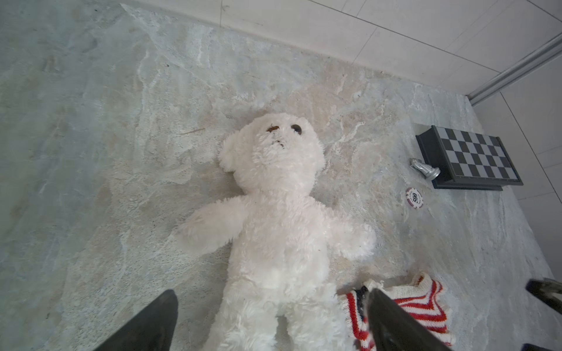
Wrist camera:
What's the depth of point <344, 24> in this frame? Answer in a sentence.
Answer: In this image, the depth of point <344, 24> is roughly 16.7 in.
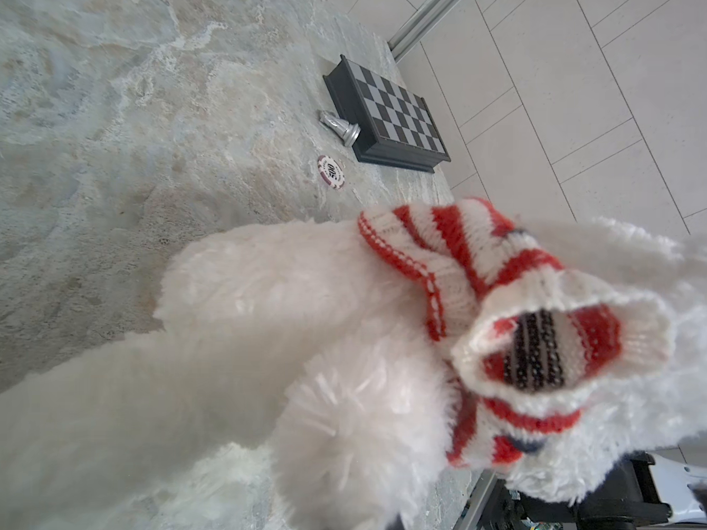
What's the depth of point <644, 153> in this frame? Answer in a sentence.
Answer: In this image, the depth of point <644, 153> is roughly 23.3 in.
